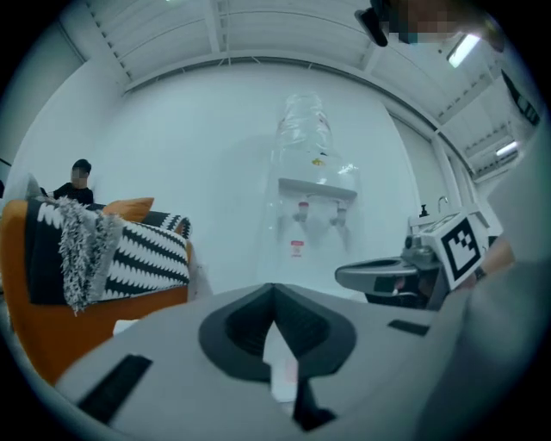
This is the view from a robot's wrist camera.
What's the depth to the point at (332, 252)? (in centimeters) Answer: 34.4 cm.
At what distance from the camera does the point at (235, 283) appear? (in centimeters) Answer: 57.7 cm.
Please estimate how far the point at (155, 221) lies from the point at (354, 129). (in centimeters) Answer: 146.8 cm.
